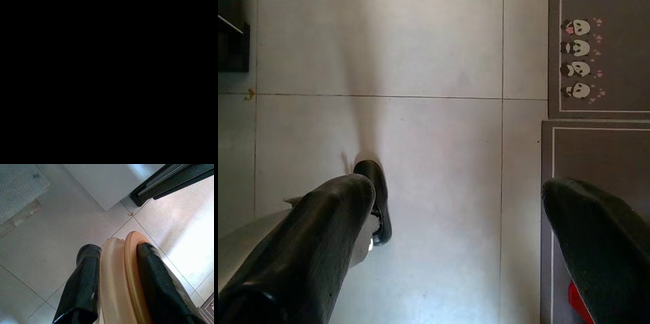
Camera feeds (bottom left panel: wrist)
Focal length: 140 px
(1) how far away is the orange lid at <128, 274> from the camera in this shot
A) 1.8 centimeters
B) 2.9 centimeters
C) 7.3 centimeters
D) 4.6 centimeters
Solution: C)
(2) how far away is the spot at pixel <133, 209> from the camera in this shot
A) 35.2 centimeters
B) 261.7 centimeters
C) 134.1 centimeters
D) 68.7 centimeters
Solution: D)
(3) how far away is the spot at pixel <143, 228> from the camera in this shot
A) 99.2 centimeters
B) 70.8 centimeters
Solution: B)
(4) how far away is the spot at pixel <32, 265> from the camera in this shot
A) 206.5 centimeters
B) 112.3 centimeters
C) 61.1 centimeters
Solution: C)
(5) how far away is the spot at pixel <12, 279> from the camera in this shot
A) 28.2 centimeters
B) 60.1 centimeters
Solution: B)
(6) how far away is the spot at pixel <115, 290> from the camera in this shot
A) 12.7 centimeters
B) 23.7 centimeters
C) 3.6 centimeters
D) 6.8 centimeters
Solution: D)
